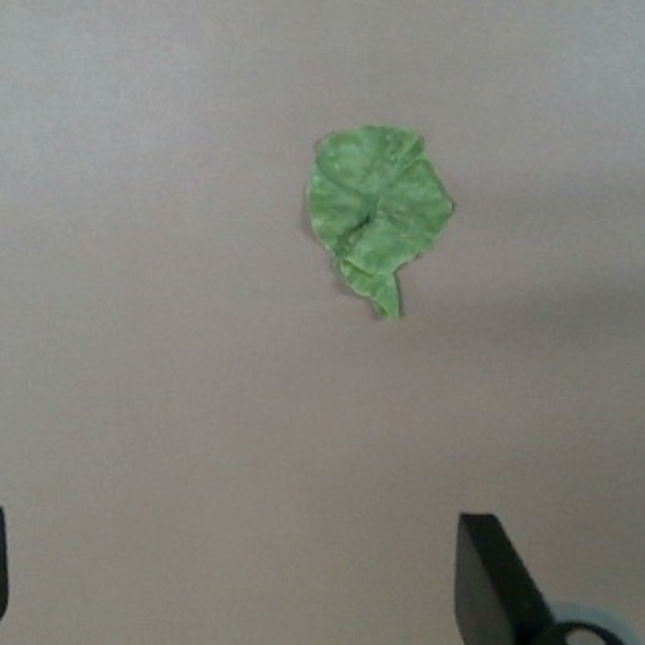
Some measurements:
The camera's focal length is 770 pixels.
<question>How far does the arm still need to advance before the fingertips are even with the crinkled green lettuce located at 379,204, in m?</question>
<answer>0.432</answer>
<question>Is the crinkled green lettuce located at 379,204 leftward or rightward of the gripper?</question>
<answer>right</answer>
